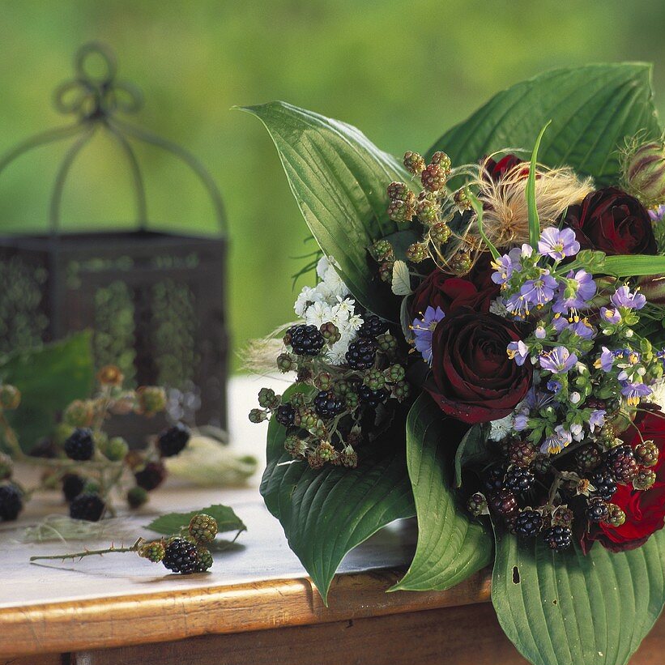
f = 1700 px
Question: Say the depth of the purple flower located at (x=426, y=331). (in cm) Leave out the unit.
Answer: 80.0

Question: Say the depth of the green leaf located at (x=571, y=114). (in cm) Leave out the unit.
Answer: 92.5

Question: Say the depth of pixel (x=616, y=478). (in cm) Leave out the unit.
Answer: 80.8

